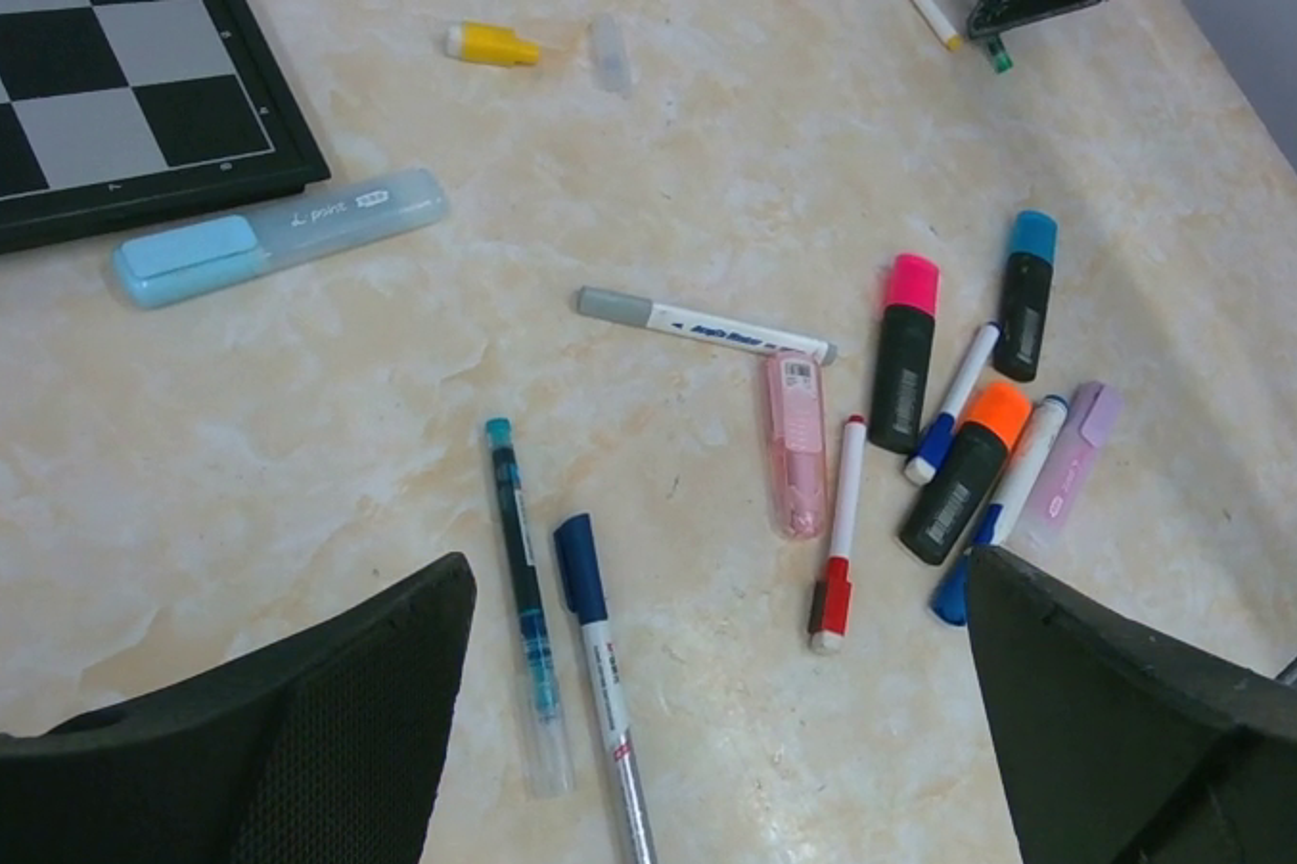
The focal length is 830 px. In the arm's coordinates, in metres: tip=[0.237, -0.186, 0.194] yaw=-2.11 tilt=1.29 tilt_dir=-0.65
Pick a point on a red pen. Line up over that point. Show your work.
Red pen: at (832, 594)
Going straight down, the gripper lands at: (551, 688)
Offset right in the image ≈ 0.112 m
Offset up in the image ≈ 0.044 m
Image right, in the arm's axes = (cos(yaw), sin(yaw)) = (cos(-2.11), sin(-2.11)) = (-0.513, -0.858)
Image up, in the arm's axes = (-sin(yaw), cos(yaw)) = (0.858, -0.513)
Move = offset right × image right + offset up × image up = 0.112 × (-0.513, -0.858) + 0.044 × (0.858, -0.513) = (-0.020, -0.119) m
Goal = tip + move = (0.237, -0.186) + (-0.020, -0.119) = (0.217, -0.305) m
Distance to move = √((-0.020)² + (-0.119)²) = 0.121 m
Lined up before the move (within 0.02 m)? 0.121 ≥ 0.02, so no
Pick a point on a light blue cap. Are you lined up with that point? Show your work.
Light blue cap: at (1035, 225)
Going straight down, the gripper lands at: (551, 688)
Offset right in the image ≈ 0.247 m
Offset up in the image ≈ 0.268 m
Image right, in the arm's axes = (cos(yaw), sin(yaw)) = (cos(-2.11), sin(-2.11)) = (-0.513, -0.858)
Image up, in the arm's axes = (-sin(yaw), cos(yaw)) = (0.858, -0.513)
Move = offset right × image right + offset up × image up = 0.247 × (-0.513, -0.858) + 0.268 × (0.858, -0.513) = (0.103, -0.349) m
Goal = tip + move = (0.237, -0.186) + (0.103, -0.349) = (0.340, -0.535) m
Distance to move = √(0.103² + (-0.349)²) = 0.364 m
Lined up (within 0.02 m)? 0.364 ≥ 0.02, so no
